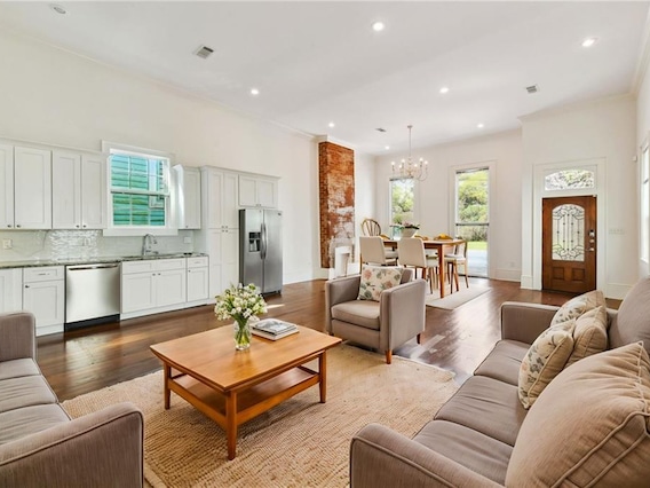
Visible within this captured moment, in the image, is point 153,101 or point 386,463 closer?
point 386,463

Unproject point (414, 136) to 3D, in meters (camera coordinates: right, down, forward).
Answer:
(2.10, -2.49, 7.36)

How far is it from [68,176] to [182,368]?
3492 mm

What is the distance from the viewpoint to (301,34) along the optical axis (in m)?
3.64

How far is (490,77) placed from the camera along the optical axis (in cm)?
451

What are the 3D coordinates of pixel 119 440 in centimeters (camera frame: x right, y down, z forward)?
(-68, 65, 108)

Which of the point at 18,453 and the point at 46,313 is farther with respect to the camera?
the point at 46,313

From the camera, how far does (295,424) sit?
1998 millimetres

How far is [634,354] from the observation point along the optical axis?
3.17 feet

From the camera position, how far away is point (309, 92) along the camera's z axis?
5.13 m

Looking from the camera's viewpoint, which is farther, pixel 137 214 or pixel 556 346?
pixel 137 214

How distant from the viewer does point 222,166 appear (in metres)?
5.82

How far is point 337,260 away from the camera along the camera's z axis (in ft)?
25.2

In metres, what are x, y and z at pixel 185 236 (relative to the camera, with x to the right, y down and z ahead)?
(-2.29, -0.12, 5.35)

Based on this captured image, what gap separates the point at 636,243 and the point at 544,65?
10.6 ft

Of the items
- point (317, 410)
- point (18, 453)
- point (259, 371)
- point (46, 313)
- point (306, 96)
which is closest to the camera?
point (18, 453)

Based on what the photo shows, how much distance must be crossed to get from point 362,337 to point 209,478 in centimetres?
167

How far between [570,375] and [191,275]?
4.80 metres

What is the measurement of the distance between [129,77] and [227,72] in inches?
55.8

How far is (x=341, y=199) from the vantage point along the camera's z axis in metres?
7.84

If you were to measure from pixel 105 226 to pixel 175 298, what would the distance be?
1330 millimetres

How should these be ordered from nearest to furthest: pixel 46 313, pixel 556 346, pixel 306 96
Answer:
pixel 556 346 < pixel 46 313 < pixel 306 96

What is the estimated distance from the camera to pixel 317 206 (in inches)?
302
